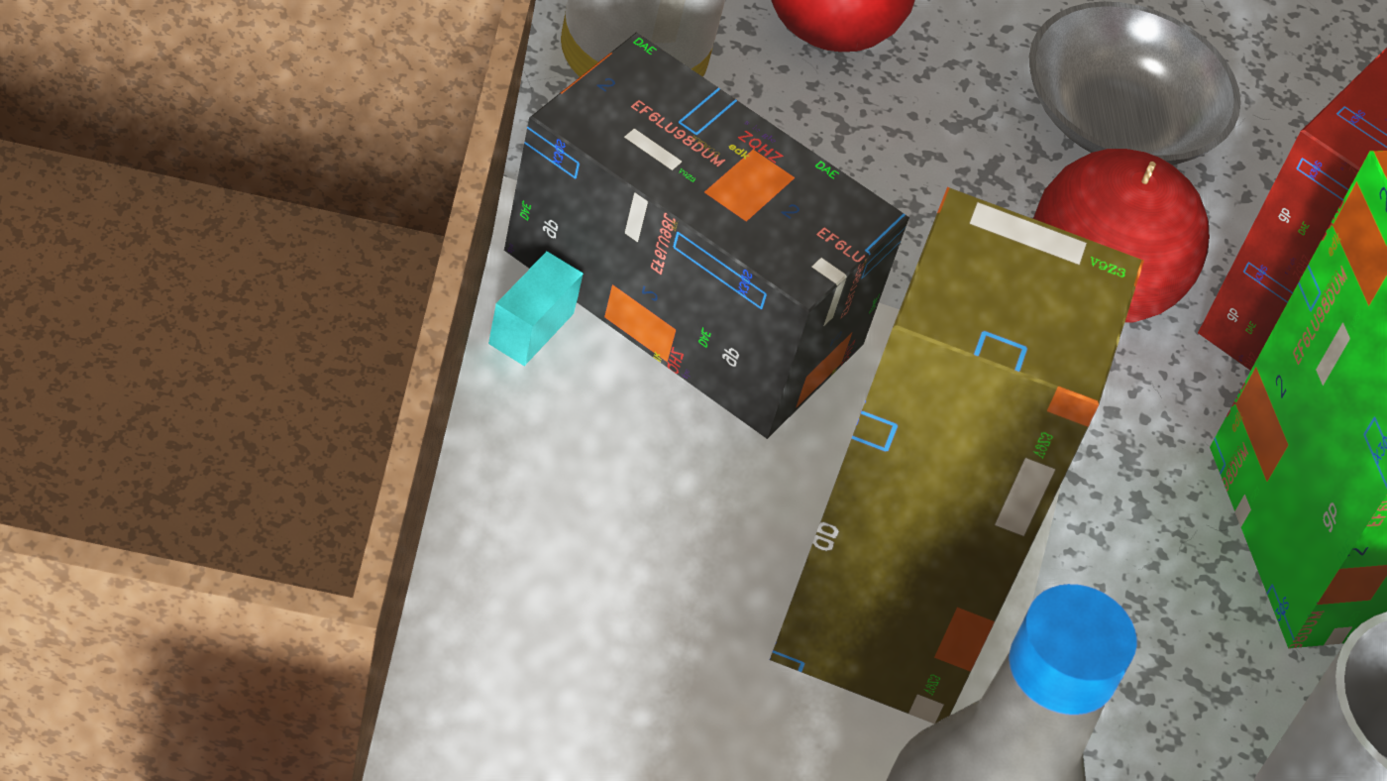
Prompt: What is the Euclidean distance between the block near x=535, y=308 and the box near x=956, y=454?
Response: 0.221 metres.

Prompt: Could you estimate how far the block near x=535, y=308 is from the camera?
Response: 1.027 metres.

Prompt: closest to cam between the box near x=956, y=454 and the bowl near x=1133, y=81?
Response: The box.

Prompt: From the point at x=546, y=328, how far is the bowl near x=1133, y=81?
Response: 0.312 metres.

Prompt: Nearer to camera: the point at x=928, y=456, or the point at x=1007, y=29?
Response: The point at x=928, y=456.

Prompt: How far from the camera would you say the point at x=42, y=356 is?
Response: 0.999 metres.

